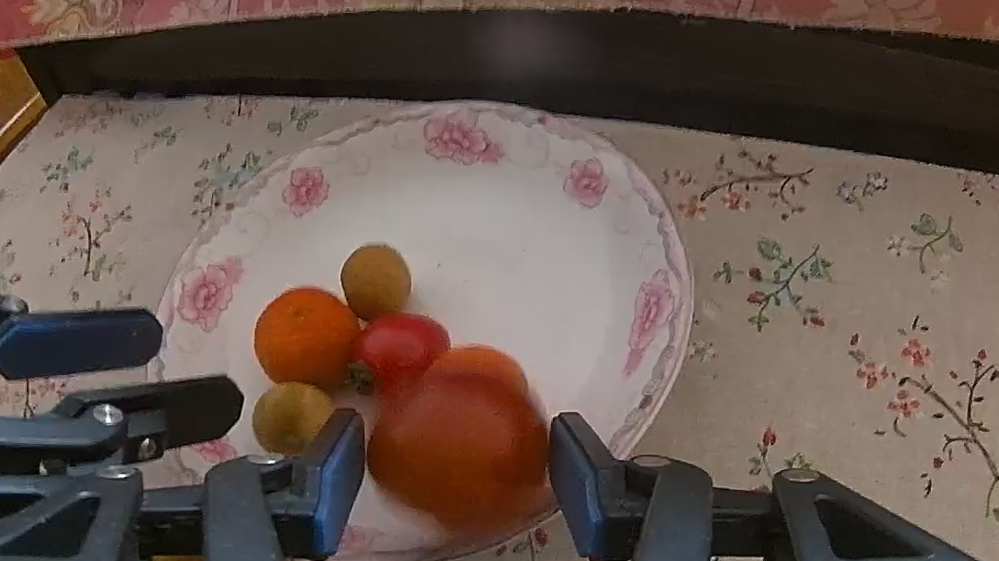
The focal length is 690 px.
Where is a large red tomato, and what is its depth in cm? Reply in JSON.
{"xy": [460, 444], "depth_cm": 13.0}
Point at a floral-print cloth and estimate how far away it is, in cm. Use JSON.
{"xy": [886, 328], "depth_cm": 19.9}
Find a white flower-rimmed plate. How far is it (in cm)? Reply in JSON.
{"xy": [537, 240], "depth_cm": 24.9}
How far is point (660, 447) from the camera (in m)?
0.198
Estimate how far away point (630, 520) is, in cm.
9.5
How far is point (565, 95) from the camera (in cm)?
29.6
